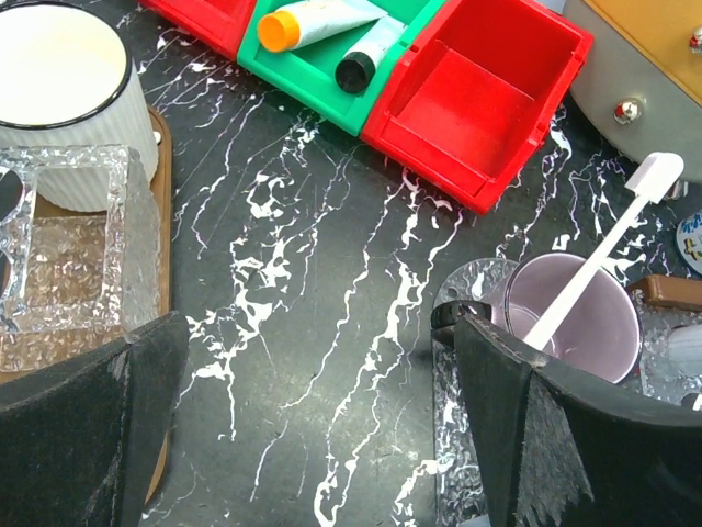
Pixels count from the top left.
- Can you see if the purple cup is left of the fingertips?
- no
- Along the gripper's pointing direction, how far is the fingertip plane from the wooden tray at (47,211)? A rough figure will do.
- approx. 15cm
- Looking down the gripper's axis, how far ahead of the tips is the red bin at (487,70)? A rough figure will do.
- approx. 36cm
- What forward advance puts the fingertips level with the purple cup? A rough figure will do.
- approx. 7cm
- Tell me whether the jaws would still fall short of the white mug once pushed 20cm along their axis.
- no
